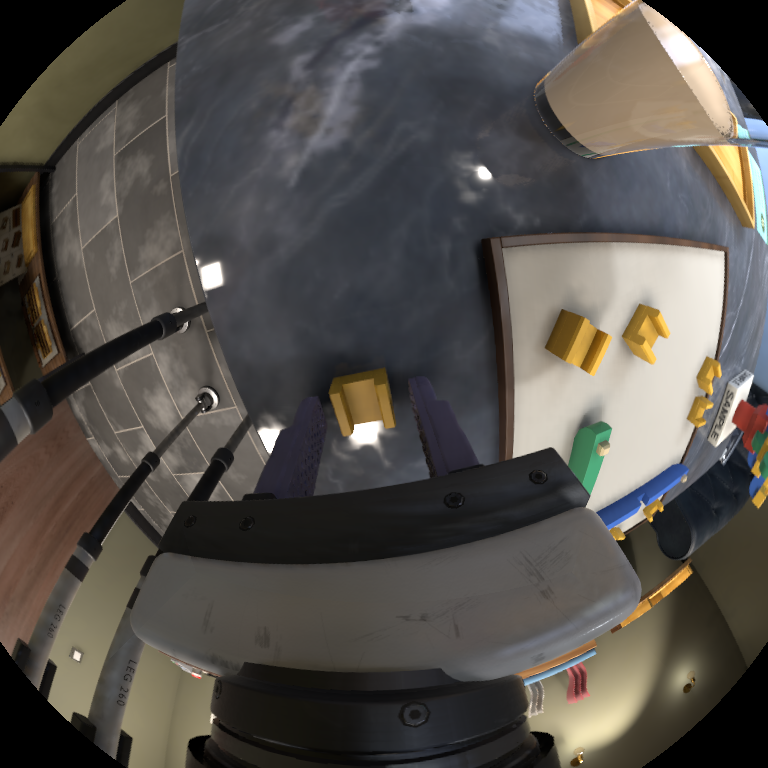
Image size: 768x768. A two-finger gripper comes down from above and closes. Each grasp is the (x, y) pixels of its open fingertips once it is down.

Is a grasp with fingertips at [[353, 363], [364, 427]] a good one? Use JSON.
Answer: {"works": true}

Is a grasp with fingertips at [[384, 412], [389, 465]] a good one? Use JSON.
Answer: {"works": false, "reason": "finger_hits_object"}

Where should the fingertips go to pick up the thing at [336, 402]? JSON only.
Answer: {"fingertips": [[320, 404], [410, 387]]}

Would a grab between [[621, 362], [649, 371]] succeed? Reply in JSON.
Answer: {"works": false, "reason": "slips"}

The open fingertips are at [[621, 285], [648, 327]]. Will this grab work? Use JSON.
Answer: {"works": false, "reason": "finger_hits_object"}

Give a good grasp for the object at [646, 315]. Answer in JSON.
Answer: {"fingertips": [[622, 359], [656, 306]]}

